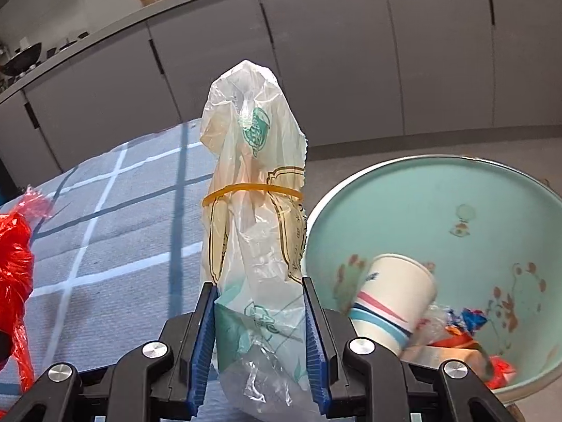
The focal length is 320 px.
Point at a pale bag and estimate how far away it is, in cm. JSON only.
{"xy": [252, 205], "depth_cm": 12.3}
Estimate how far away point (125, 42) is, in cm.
105.3
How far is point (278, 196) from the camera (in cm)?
12.6
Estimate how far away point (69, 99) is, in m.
1.24
